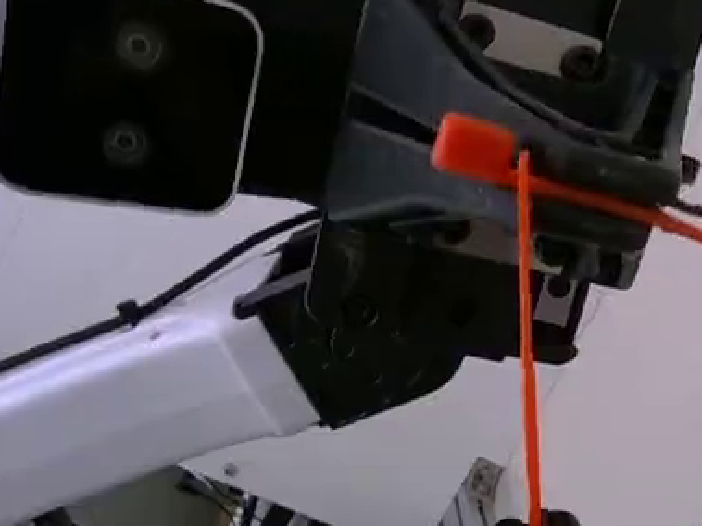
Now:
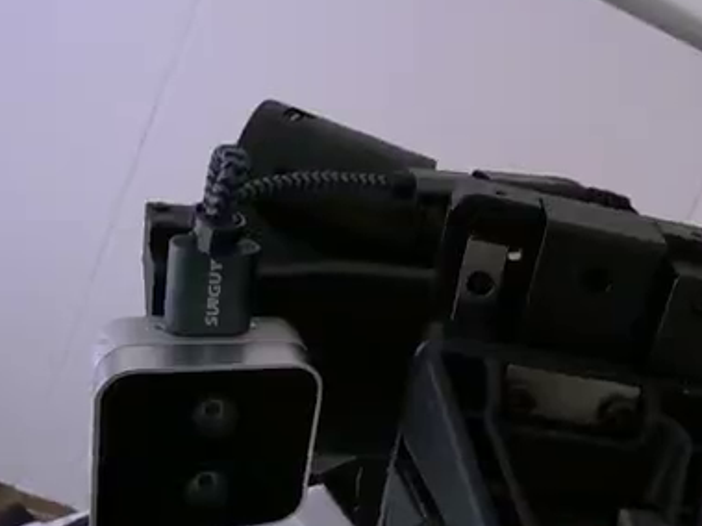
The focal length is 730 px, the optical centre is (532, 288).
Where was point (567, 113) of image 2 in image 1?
hidden
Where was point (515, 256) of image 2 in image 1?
moved
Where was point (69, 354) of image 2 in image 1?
[16, 242]
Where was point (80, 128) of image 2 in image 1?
hidden
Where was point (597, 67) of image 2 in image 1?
out of view
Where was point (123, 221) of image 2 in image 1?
hidden
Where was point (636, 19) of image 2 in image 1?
out of view
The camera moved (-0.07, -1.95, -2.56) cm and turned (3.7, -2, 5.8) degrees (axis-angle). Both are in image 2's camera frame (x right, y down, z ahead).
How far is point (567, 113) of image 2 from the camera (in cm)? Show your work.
Same point in image 1: hidden, so can't triangulate
Depth by eye ≈ 85.4 cm
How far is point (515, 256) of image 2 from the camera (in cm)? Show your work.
Same point in image 1: it moved, so can't triangulate
Depth by eye ≈ 15.7 cm
